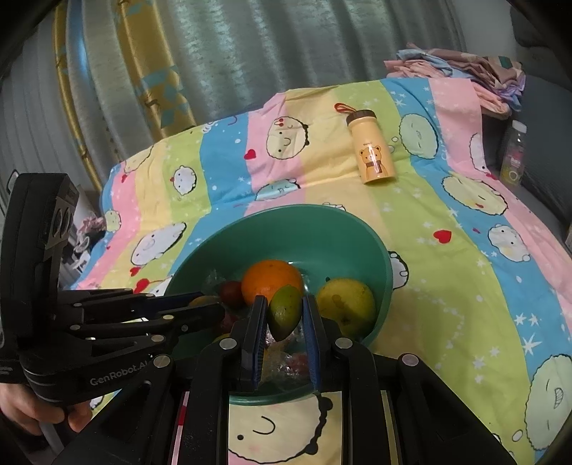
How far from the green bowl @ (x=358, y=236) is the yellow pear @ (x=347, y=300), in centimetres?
6.4 cm
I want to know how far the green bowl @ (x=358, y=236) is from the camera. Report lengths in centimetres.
19.4 cm
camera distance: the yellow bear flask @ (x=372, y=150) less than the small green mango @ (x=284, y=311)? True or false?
false
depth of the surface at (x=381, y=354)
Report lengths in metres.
0.162 m
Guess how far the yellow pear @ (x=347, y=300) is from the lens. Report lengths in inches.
6.3 in
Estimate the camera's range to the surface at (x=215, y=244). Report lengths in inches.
9.8 in
